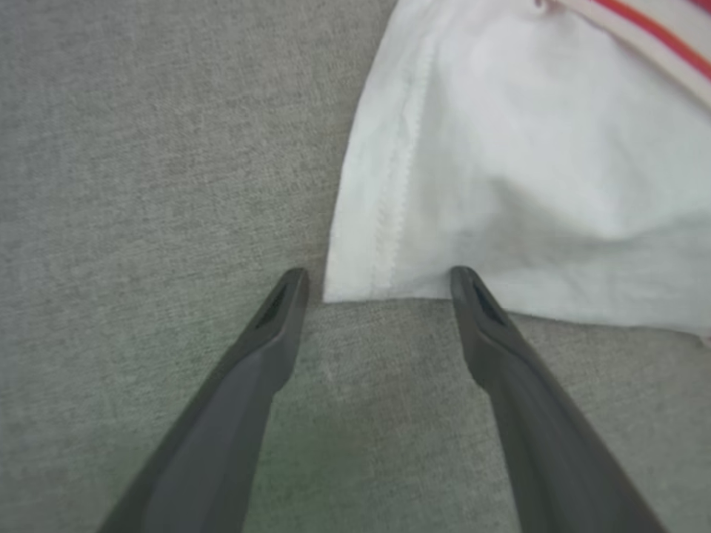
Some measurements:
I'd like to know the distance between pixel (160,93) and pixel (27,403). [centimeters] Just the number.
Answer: 9.3
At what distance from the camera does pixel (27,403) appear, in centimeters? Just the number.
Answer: 9.5
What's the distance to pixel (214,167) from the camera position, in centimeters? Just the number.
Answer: 10.3
